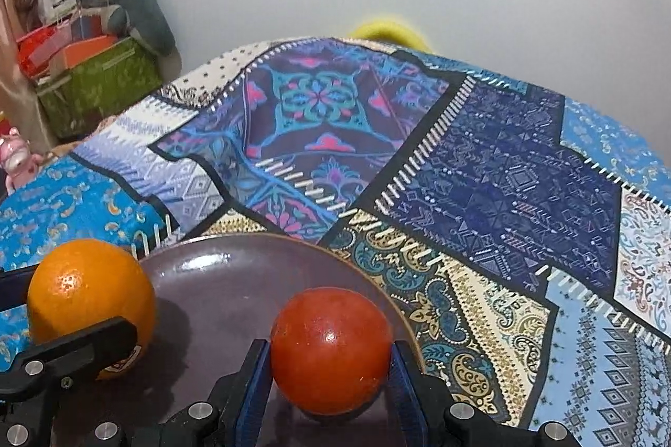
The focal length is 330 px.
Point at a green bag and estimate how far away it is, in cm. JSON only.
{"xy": [114, 78], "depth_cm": 91.5}
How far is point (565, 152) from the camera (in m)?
0.243
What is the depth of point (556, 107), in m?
0.270
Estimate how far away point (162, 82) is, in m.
1.181
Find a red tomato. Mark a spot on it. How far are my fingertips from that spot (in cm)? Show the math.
Where the fingertips would meet: at (330, 361), depth ~ 12.9 cm
Red tomato: at (329, 336), depth ~ 10.5 cm
Forward = object depth - fingertip depth = 10.5 - 12.9 = -2.4 cm
Right of the fingertips ~ 0.0 cm
Down from the fingertips ~ -1.5 cm
Straight-line distance = sqrt(forward**2 + right**2 + down**2) = sqrt((-2.4)**2 + 0.0**2 + (-1.5)**2) = 2.8 cm
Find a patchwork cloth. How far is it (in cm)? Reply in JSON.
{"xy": [519, 225], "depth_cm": 22.1}
